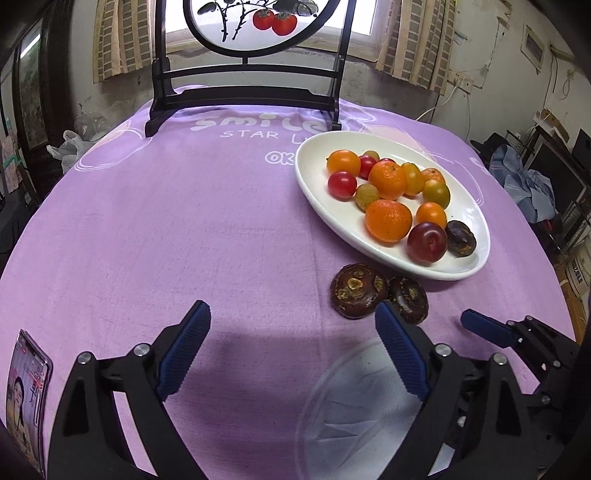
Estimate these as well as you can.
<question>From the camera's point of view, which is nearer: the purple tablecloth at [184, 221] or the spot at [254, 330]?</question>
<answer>spot at [254, 330]</answer>
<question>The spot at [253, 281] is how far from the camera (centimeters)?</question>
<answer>17.0</answer>
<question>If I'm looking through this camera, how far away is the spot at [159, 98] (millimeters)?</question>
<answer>314</answer>
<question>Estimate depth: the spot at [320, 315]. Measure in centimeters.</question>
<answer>15.7</answer>
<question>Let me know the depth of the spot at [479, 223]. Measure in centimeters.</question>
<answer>21.8</answer>
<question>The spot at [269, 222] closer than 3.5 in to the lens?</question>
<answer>Nope</answer>
